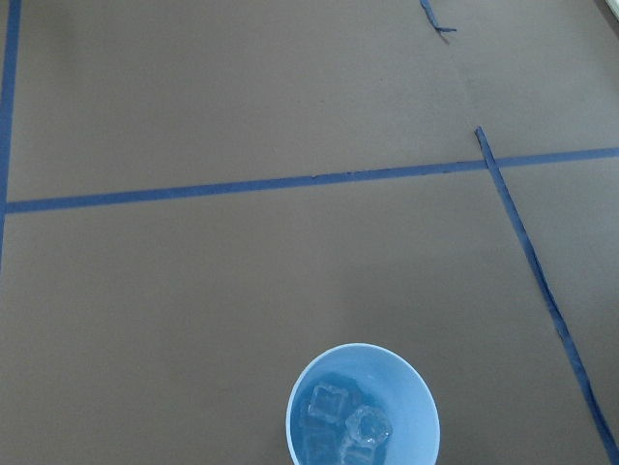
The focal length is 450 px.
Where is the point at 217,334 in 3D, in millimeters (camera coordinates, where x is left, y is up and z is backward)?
(64, -68, -308)

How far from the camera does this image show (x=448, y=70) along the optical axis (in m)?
0.45

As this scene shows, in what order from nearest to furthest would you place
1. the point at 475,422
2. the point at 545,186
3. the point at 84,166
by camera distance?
the point at 475,422, the point at 84,166, the point at 545,186

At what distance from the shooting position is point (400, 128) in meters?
0.41

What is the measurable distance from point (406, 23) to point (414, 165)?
0.17 metres

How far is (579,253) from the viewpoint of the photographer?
37.9 centimetres

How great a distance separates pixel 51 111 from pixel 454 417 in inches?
15.06

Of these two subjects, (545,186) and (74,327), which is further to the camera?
(545,186)

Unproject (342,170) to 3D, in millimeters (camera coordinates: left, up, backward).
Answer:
(-28, 54, -378)

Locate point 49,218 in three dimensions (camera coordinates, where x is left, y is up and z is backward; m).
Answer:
(0.188, 0.012, -0.324)

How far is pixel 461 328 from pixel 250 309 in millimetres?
157

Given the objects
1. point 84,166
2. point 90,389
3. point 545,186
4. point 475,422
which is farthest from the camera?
point 545,186

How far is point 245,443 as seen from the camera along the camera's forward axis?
0.28 m

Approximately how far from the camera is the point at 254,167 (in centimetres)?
36.7

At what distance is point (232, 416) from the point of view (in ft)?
0.94

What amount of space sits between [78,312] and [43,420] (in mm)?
68

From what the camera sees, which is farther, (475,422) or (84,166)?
(84,166)

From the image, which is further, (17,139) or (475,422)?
(17,139)

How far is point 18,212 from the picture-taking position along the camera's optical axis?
0.32 metres

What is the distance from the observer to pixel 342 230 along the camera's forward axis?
0.35m

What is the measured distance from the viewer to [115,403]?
28.1cm

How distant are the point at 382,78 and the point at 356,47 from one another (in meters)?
0.04

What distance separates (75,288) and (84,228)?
0.148 ft
